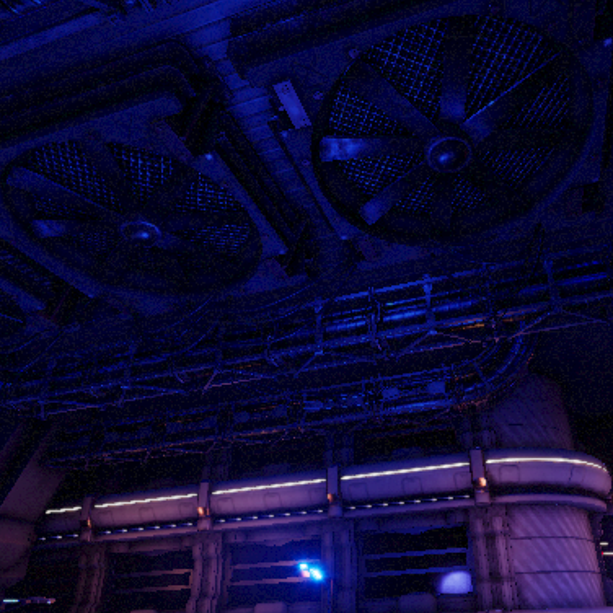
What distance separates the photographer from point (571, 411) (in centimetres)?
1830

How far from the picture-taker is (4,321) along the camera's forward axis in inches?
591

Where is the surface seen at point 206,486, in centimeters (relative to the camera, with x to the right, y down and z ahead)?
(-349, 653, 1881)

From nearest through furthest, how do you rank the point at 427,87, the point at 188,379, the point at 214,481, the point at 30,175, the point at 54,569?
the point at 427,87 < the point at 30,175 < the point at 188,379 < the point at 214,481 < the point at 54,569

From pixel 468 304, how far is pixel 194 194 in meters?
5.80

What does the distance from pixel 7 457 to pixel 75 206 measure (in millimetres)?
12686

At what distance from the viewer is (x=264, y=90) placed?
9.42 meters

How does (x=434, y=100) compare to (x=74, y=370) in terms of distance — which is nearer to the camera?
(x=434, y=100)

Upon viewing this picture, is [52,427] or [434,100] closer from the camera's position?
[434,100]

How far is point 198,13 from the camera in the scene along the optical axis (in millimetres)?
8475

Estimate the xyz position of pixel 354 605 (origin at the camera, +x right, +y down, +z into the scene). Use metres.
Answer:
(1.51, 9.43, 15.41)

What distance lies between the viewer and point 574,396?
2018cm

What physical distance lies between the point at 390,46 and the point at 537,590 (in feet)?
47.8

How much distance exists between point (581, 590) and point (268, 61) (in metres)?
16.0

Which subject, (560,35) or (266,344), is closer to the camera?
(560,35)

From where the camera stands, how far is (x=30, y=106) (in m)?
9.52

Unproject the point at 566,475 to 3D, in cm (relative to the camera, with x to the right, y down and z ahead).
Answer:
(813, 529, 1484)

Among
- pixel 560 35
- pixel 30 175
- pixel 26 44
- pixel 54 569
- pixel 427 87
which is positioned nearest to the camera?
pixel 26 44

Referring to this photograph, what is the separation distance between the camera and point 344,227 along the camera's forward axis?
1034cm

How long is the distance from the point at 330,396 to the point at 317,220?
20.8 feet

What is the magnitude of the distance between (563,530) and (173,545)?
45.7 feet

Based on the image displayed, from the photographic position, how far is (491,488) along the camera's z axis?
49.6ft

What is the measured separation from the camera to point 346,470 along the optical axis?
1708 centimetres
